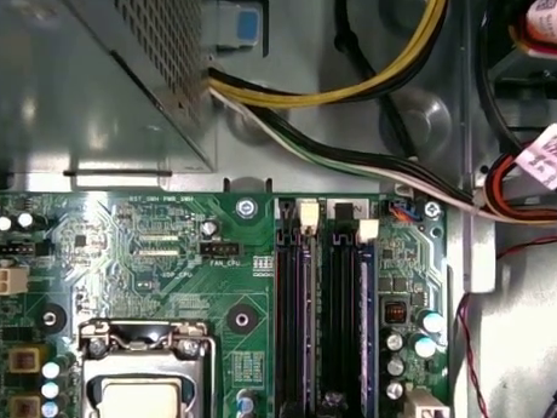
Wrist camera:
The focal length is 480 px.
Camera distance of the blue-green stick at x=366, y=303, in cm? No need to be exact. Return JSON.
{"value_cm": 17}

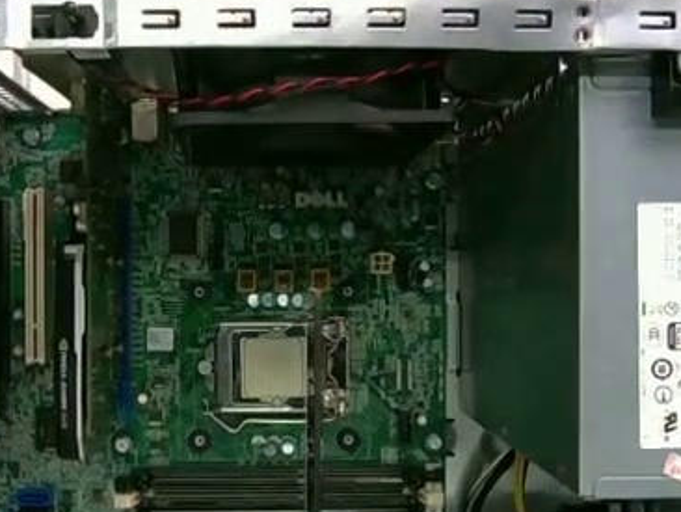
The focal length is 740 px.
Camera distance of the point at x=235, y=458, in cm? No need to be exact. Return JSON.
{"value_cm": 37}

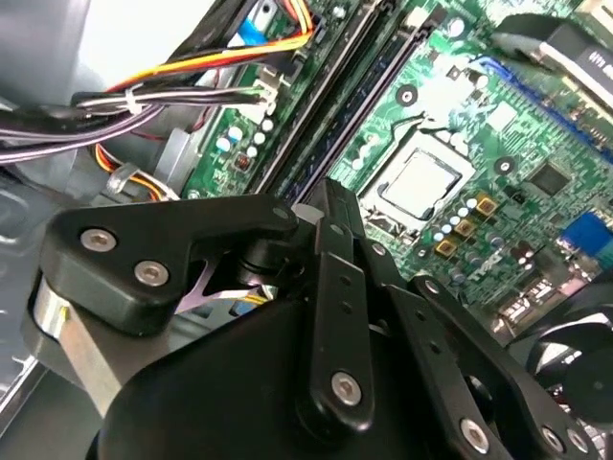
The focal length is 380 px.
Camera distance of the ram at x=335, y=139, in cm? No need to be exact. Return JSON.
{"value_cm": 21}

